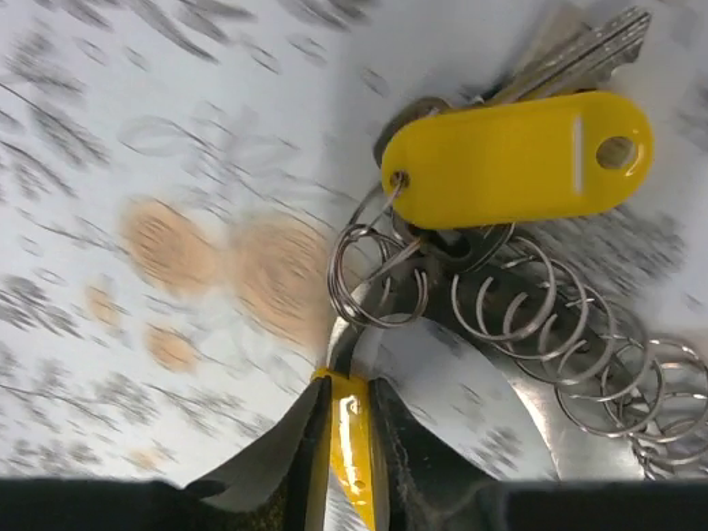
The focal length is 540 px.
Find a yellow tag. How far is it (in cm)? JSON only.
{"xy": [565, 156], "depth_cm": 9.3}
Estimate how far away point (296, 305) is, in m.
0.146
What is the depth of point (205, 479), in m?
0.082
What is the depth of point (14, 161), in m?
0.157
